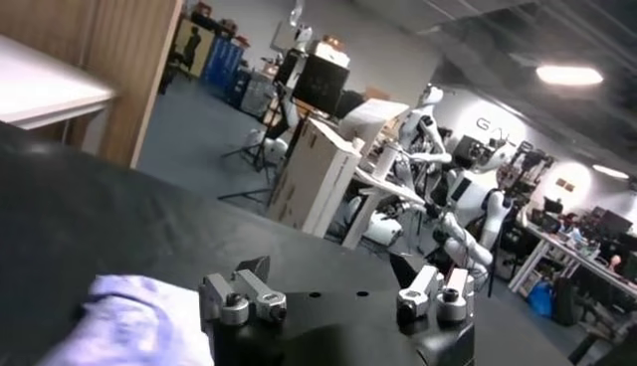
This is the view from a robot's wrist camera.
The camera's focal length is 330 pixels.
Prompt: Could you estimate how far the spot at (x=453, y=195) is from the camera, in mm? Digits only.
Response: 2102

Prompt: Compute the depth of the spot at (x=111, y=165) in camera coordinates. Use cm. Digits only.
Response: 55.0

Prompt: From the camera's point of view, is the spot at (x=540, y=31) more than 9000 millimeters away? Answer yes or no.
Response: No

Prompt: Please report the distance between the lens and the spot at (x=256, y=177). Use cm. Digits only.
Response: 336.1

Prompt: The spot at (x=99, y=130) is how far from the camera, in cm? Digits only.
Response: 105.0

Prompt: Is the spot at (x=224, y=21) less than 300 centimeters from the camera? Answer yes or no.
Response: No

